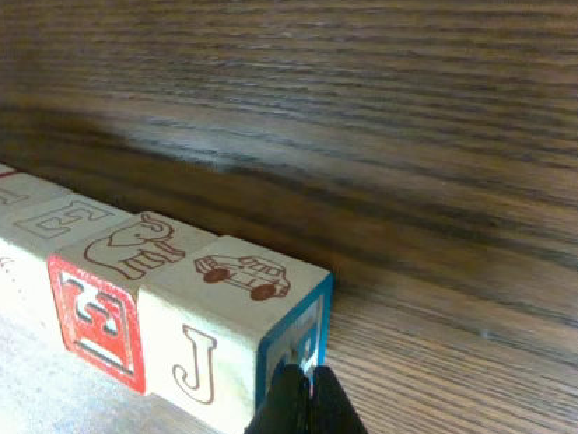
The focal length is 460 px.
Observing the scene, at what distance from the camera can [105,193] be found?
5.55 inches

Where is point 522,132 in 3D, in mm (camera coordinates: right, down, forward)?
(39, -14, 75)

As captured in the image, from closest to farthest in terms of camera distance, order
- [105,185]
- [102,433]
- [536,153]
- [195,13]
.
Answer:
[536,153], [195,13], [105,185], [102,433]

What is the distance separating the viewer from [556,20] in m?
0.07

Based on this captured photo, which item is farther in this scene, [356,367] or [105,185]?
[105,185]

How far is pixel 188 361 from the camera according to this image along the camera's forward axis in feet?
0.31

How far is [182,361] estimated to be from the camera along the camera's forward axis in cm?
9.4

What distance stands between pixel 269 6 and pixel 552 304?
0.08 metres

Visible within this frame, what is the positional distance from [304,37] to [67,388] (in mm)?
192

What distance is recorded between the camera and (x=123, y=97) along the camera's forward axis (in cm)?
12.2

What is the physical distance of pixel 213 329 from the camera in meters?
0.09

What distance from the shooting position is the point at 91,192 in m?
0.14

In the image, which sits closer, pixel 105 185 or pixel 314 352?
pixel 314 352

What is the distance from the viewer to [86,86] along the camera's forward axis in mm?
128

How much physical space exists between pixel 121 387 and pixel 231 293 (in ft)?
0.38

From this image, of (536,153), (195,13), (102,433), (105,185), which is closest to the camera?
(536,153)

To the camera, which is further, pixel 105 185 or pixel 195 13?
pixel 105 185

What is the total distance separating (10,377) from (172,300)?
0.20m

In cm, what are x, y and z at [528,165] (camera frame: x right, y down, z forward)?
(4.1, -0.9, 7.6)

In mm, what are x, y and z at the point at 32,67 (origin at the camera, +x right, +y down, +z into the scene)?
(-77, -45, 138)

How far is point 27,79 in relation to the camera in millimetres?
141

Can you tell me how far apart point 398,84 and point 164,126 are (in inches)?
2.46

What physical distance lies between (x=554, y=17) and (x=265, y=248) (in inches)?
3.01
